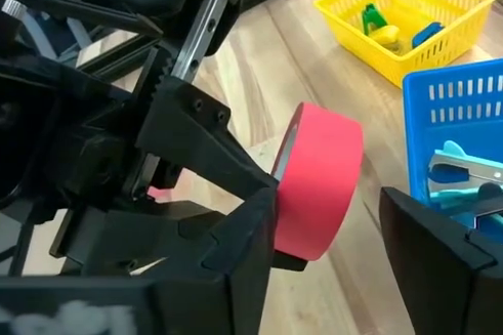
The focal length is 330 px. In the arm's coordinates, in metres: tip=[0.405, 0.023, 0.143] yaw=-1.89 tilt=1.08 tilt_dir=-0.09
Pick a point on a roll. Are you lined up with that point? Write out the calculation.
Roll: at (320, 182)
Going straight down, the gripper lands at: (334, 205)
Error right in the image ≈ -0.003 m
Error up in the image ≈ 0.005 m
Image right, in the arm's axes = (cos(yaw), sin(yaw)) = (cos(-1.89), sin(-1.89)) = (-0.314, -0.949)
Image up, in the arm's axes = (-sin(yaw), cos(yaw)) = (0.949, -0.314)
Move = error right × image right + error up × image up = -0.003 × (-0.314, -0.949) + 0.005 × (0.949, -0.314) = (0.006, 0.001) m
New position = tip + move = (0.405, 0.023) + (0.006, 0.001) = (0.411, 0.024) m
Length of the move = √(0.006² + 0.001²) = 0.006 m
Lined up (within 0.02 m)? 0.006 < 0.02, so yes
